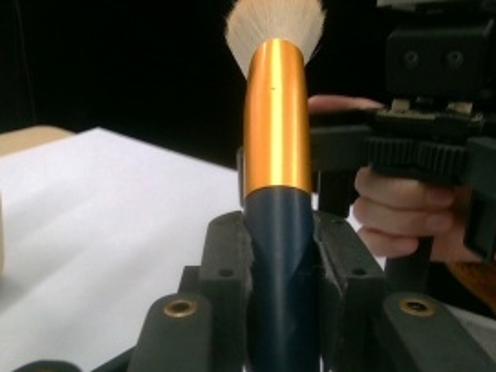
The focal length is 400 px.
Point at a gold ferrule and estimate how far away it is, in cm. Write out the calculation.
Location: (277, 149)
Opposite edges: (244, 117), (306, 117)
Size in pixels = 306 − 244 = 62 px
Physical size ≈ 1.5 cm
Distance from the camera = focal length × physical size ÷ size in pixels = 400 × 1.5 ÷ 62 = 9.7 cm
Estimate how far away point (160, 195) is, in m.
0.461
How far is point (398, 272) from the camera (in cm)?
22.3
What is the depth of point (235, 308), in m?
0.067
